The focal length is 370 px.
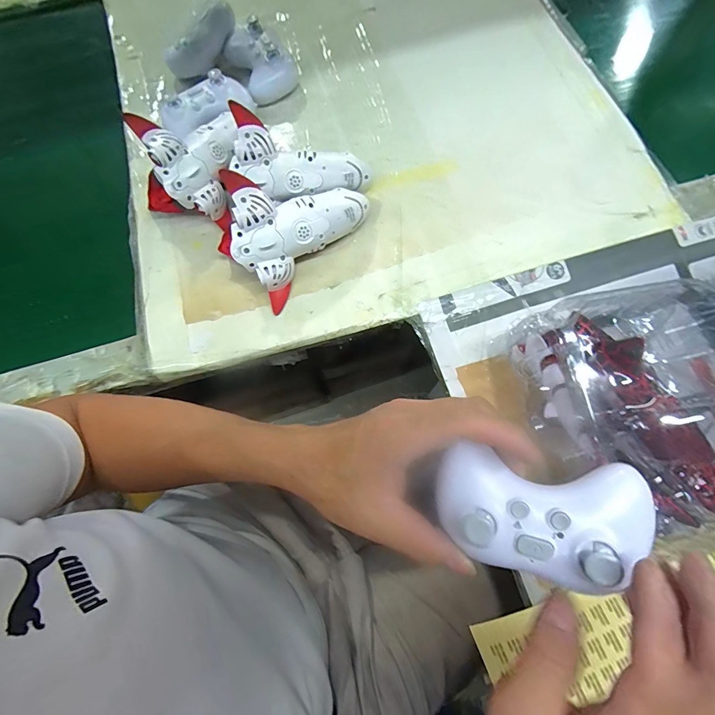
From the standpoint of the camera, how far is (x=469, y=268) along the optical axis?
40.3cm

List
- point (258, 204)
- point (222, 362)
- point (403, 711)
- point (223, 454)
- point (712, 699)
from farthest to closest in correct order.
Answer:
point (403, 711) → point (222, 362) → point (258, 204) → point (223, 454) → point (712, 699)

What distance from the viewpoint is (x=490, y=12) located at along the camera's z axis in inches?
21.19

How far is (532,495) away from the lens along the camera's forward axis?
21.0cm

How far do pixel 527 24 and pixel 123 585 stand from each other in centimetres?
77.7

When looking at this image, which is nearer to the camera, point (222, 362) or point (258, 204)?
point (258, 204)

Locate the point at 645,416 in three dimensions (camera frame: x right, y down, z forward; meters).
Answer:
(0.231, 0.047, 0.297)

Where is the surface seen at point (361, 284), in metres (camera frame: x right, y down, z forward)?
(0.004, -0.079, 0.401)

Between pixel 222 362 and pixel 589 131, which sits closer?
pixel 222 362

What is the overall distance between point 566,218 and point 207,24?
0.511m

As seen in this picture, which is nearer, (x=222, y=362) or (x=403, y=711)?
(x=222, y=362)

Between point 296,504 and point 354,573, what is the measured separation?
11.1 cm

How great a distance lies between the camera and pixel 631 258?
15.80 inches

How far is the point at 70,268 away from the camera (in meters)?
0.704

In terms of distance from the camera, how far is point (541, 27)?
52.3 cm

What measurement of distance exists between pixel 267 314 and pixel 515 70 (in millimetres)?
478

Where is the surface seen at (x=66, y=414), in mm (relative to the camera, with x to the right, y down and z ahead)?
(-244, 48, 310)

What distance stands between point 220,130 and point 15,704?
0.476m

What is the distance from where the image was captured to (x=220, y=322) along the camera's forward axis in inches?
15.38

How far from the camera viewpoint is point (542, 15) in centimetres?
53.0

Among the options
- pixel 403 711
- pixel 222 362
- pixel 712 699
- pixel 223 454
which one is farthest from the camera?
pixel 403 711

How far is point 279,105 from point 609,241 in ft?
1.469

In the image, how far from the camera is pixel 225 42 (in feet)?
1.624
